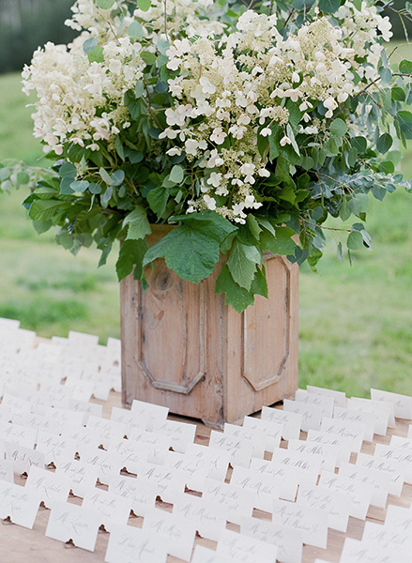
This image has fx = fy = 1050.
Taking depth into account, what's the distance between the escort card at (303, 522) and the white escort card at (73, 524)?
~0.38 m

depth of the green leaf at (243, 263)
~2.03 m

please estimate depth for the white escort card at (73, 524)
~1.73 m

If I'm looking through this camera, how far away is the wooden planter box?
~2.18 m

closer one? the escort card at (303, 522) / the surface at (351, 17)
the escort card at (303, 522)

